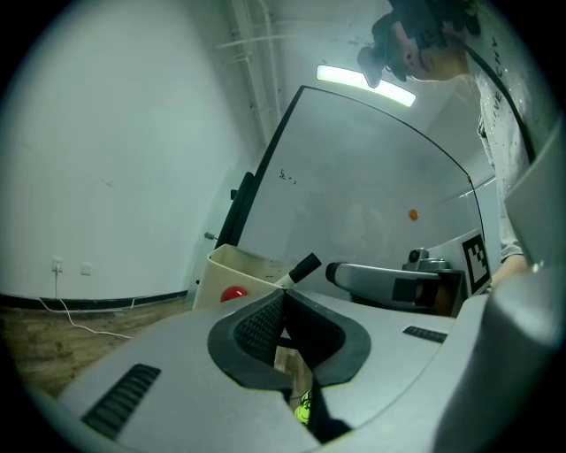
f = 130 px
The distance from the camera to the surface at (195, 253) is 177.9 centimeters.
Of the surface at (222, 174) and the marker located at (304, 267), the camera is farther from the surface at (222, 174).
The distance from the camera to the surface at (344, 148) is 34.2 centimeters.
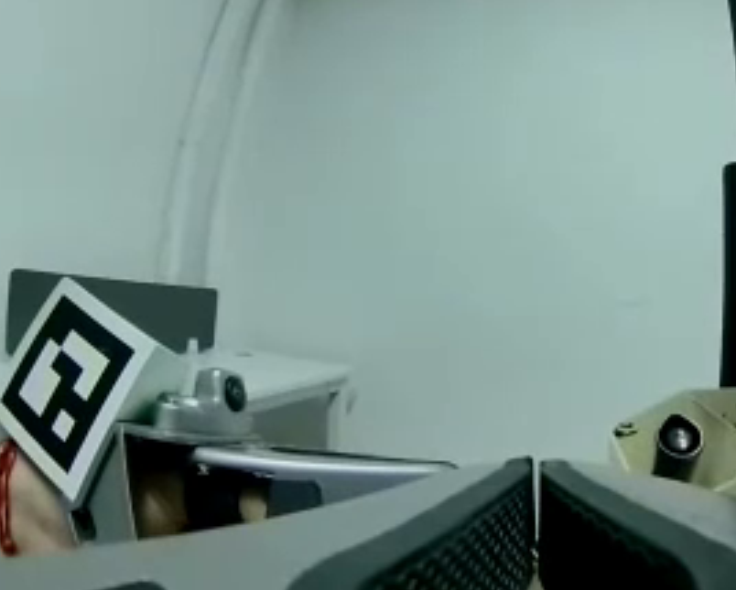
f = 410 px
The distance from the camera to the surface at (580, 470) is 9.1 centimeters.
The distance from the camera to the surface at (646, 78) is 124.8 centimeters.
